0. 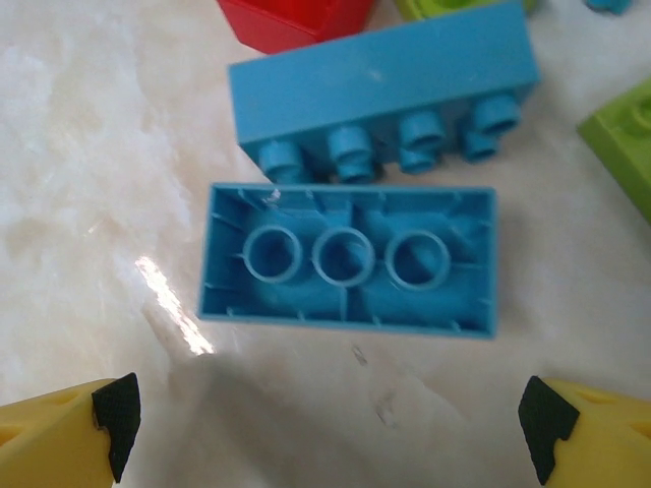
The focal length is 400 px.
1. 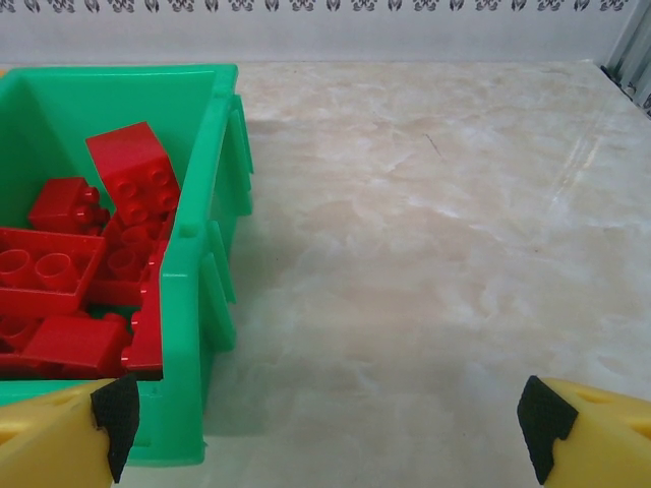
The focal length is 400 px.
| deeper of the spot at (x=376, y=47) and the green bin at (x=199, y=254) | the spot at (x=376, y=47) |
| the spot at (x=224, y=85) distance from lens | 194 mm |
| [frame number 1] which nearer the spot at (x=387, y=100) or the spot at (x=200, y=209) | the spot at (x=200, y=209) |
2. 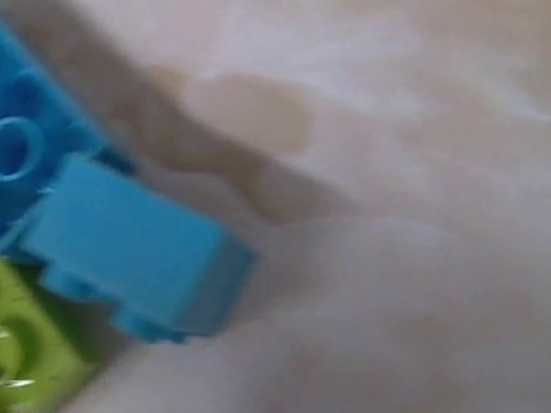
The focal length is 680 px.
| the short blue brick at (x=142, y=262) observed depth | 111 mm |
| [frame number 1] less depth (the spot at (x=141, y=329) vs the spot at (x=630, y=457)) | the spot at (x=630, y=457) |
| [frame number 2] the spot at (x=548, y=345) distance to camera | 129 mm |
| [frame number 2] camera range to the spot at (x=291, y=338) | 136 mm |
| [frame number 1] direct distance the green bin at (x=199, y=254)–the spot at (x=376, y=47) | 367 mm |
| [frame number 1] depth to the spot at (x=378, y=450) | 157 mm |
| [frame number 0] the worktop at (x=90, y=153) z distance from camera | 125 mm |
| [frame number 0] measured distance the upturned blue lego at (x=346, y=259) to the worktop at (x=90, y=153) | 90 mm |
